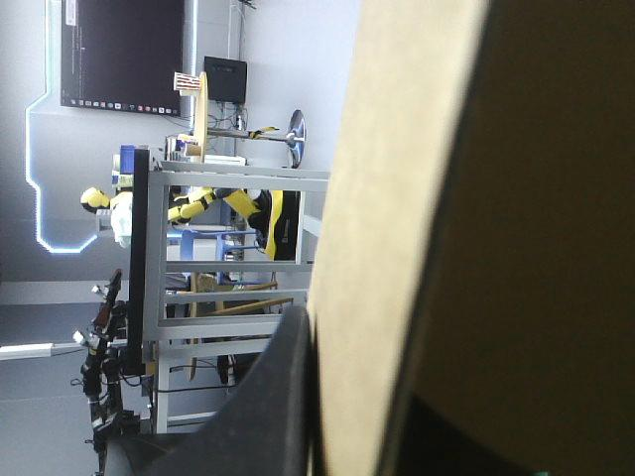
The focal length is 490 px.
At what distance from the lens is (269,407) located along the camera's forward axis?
7.5 cm

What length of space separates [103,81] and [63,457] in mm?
4283

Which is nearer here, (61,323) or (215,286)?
(215,286)

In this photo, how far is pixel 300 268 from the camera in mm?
2838

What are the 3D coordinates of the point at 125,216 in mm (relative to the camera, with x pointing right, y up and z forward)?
(-922, -16, 2416)

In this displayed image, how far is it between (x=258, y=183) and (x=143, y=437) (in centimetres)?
98.8

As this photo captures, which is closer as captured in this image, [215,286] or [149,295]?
[149,295]

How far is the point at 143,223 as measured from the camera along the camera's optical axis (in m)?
1.70

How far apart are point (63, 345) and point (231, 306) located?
1.16 meters

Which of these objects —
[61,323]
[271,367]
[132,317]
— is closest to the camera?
[271,367]

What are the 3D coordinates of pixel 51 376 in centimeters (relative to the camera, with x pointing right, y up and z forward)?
(-207.1, -128.9, 391.4)

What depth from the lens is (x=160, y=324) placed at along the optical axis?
1763mm

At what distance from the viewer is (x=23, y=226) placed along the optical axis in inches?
233.01

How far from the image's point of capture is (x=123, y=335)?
2086 mm

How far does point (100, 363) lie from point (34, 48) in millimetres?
5122

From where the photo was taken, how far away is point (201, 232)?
191.24 inches

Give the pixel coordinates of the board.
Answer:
(397,198)

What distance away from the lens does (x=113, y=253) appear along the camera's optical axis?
6.22 meters
